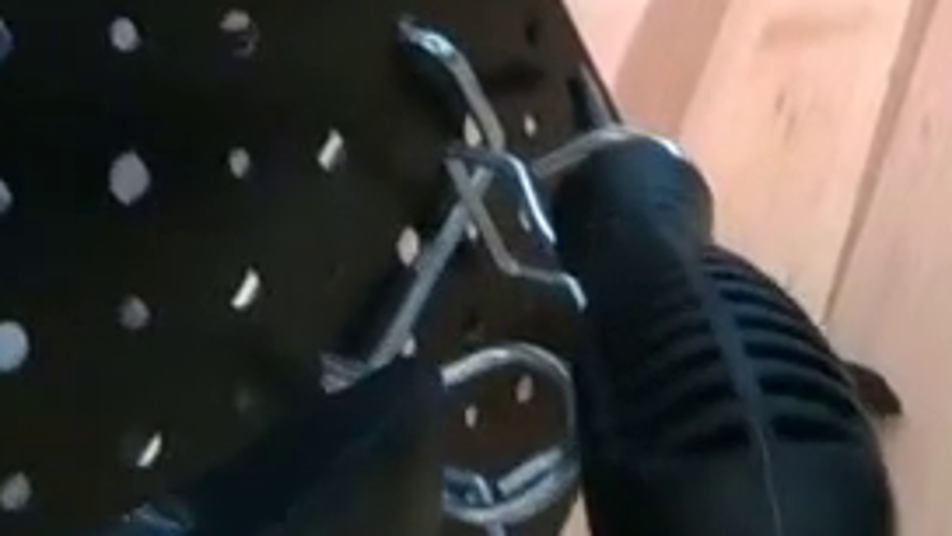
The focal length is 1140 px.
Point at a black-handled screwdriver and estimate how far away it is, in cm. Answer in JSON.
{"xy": [705, 429], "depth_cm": 9.8}
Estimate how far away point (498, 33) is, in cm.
20.8
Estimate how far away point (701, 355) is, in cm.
10.5
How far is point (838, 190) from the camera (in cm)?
31.3
